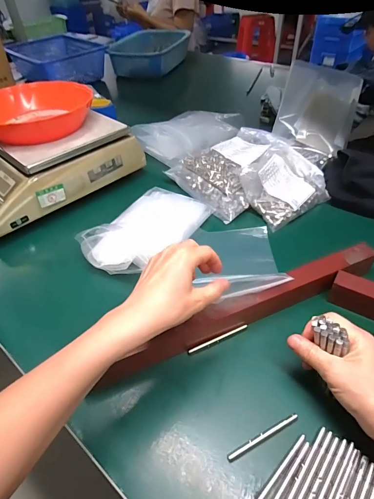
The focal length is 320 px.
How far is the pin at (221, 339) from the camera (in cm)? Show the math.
Opposite edges: (187, 354), (247, 326)
Physical span ~ 8.0 cm
Span in pixels = sqrt((247 - 187)**2 + (354 - 326)**2) = 66 px
Distance = focal length * physical span / span in pixels = 320 * 8.0 / 66 = 38.8 cm
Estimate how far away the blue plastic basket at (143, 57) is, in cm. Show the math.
Opposite edges: (107, 52), (187, 52)
Physical span ~ 30.5 cm
Span in pixels = 187 - 107 = 80 px
Distance = focal length * physical span / span in pixels = 320 * 30.5 / 80 = 122.0 cm
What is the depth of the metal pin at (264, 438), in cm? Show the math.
Opposite edges: (227, 459), (297, 415)
Physical span ~ 7.9 cm
Span in pixels = sqrt((297 - 227)**2 + (459 - 415)**2) = 83 px
Distance = focal length * physical span / span in pixels = 320 * 7.9 / 83 = 30.5 cm
